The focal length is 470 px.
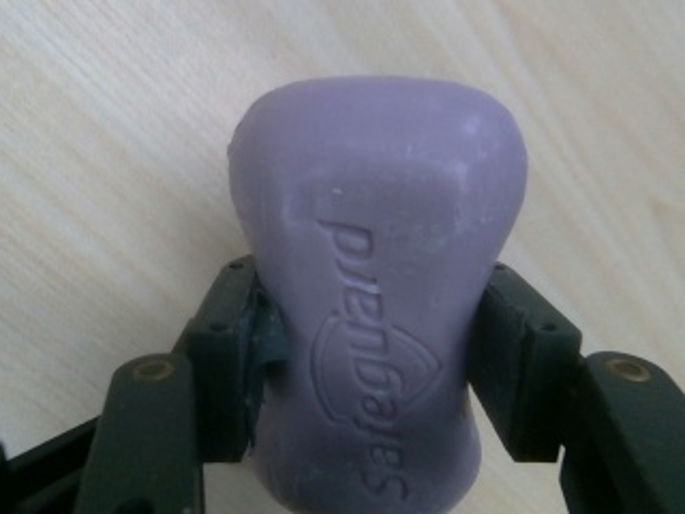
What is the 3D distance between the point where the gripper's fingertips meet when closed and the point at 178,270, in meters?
0.049

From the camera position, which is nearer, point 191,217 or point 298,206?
point 298,206

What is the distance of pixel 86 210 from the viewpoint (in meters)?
0.117

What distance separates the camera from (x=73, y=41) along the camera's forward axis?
115 mm

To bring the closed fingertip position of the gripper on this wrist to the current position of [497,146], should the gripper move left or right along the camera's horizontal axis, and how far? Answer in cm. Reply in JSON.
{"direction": "right", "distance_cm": 1.9}

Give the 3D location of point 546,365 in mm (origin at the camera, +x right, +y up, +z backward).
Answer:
(30, -16, -69)

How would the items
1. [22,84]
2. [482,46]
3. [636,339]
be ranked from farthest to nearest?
1. [636,339]
2. [482,46]
3. [22,84]

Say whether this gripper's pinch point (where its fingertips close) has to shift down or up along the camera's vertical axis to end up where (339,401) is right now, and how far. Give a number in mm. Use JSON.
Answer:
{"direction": "down", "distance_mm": 18}

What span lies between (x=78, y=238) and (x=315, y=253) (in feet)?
0.258

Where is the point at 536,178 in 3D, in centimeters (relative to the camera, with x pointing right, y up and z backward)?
(6.5, 2.6, -15.9)

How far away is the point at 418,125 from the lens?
0.218 ft

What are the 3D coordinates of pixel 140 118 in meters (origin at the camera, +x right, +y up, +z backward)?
(-0.054, 0.037, -0.120)

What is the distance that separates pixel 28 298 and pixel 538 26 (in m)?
0.175

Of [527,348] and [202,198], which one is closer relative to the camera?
[527,348]

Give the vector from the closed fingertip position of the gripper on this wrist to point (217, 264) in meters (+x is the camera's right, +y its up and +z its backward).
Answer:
(-0.038, 0.004, -0.015)

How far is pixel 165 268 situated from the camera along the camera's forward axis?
123 millimetres

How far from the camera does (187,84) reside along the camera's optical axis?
0.405 feet

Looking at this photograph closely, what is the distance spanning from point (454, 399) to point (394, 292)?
0.024 metres

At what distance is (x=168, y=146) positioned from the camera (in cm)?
12.3

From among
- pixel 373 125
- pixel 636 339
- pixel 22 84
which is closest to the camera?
pixel 373 125

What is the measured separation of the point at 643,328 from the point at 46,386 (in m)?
0.195

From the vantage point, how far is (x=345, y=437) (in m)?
0.080

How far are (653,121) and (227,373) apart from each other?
18.1cm

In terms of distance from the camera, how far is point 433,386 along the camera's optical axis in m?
0.079

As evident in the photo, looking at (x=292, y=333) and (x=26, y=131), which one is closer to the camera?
(x=292, y=333)

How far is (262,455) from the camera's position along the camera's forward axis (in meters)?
0.090
